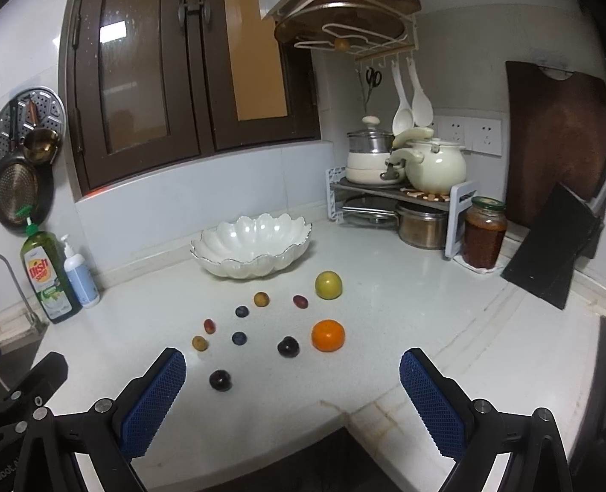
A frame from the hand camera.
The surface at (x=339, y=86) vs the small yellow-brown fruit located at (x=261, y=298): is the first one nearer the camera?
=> no
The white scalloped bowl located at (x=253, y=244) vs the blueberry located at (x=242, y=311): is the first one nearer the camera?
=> no
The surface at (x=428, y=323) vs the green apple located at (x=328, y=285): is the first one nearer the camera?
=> yes
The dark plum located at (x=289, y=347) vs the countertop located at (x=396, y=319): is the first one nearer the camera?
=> yes
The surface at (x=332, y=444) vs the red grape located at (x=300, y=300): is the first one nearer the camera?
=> yes
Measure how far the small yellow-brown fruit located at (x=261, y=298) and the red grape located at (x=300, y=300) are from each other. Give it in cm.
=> ~6.8 cm
